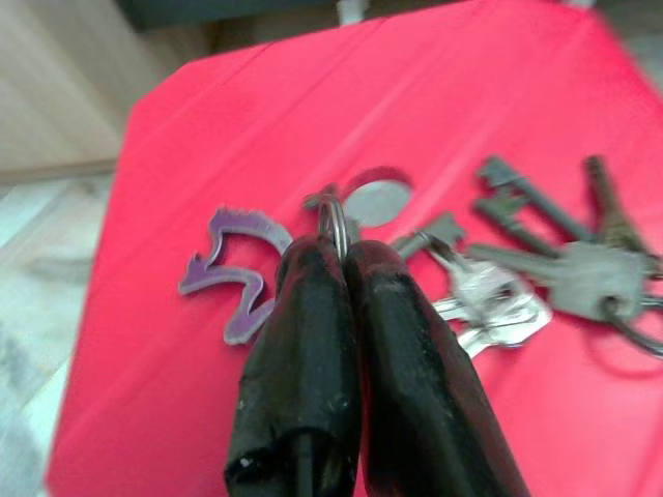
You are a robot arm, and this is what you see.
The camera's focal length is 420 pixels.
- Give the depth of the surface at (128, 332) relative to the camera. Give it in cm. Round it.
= 17
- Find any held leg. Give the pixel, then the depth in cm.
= Not in the image
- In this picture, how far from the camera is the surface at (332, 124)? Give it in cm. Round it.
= 20
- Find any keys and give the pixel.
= (518, 281)
